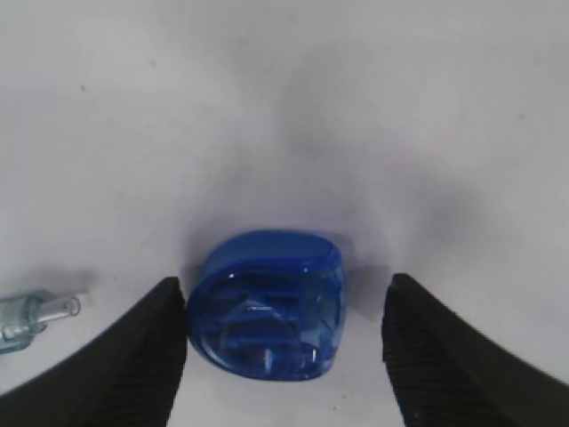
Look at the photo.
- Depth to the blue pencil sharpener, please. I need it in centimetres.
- about 11 cm
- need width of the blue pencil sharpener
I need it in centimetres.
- about 4 cm
